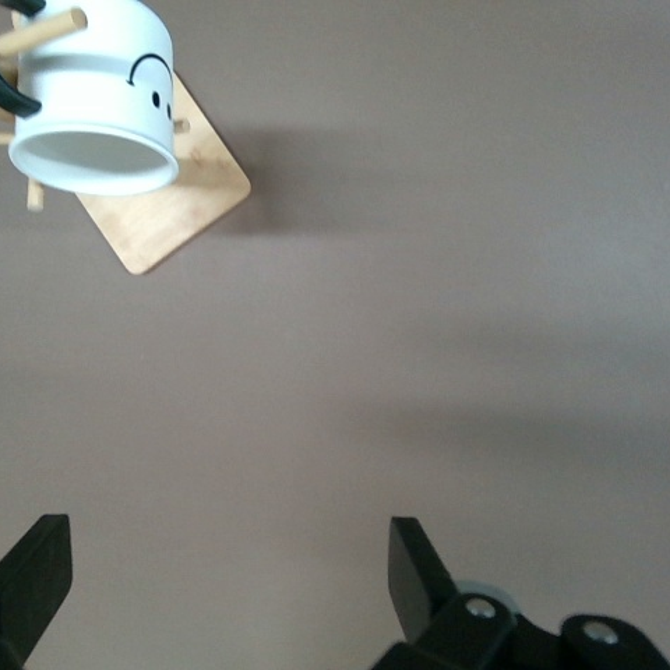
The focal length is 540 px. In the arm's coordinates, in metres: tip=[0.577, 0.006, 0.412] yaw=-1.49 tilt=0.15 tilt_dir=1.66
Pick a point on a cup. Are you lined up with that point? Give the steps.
Cup: pixel (99, 98)
Spot straight below the gripper: (313, 364)
Error right in the picture ≈ -0.089 m
Error up in the picture ≈ 0.178 m
Picture right, in the arm's axes = (cos(yaw), sin(yaw)) = (cos(-1.49), sin(-1.49)) = (0.081, -0.997)
Picture up, in the arm's axes = (-sin(yaw), cos(yaw)) = (0.997, 0.081)
Move = error right · picture right + error up · picture up = -0.089 · (0.081, -0.997) + 0.178 · (0.997, 0.081) = (0.170, 0.103) m
Target = tip + move = (0.577, 0.006) + (0.170, 0.103) = (0.747, 0.109) m
Distance to move = √(0.170² + 0.103²) = 0.199 m
Lined up (within 0.02 m)? 0.199 ≥ 0.02, so no
